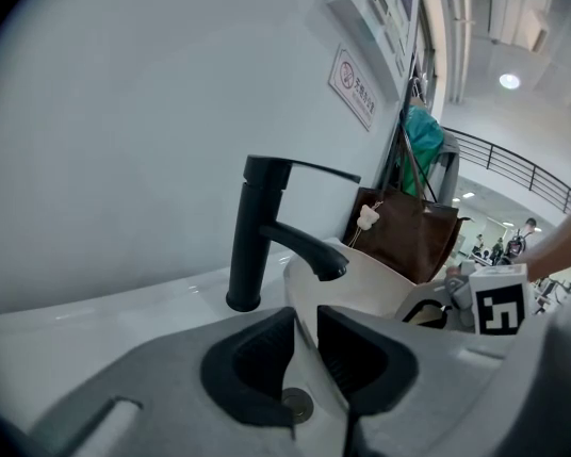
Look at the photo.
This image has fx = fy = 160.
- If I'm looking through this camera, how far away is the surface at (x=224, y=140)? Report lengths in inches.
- About 7.6 inches.
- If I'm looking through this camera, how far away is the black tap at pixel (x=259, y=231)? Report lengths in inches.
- About 5.8 inches.
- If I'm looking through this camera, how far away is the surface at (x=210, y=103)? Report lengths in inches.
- About 6.3 inches.
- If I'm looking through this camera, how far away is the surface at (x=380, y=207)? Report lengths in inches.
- About 19.0 inches.
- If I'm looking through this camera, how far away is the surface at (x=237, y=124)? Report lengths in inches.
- About 7.6 inches.
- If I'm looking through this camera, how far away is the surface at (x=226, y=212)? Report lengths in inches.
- About 9.4 inches.
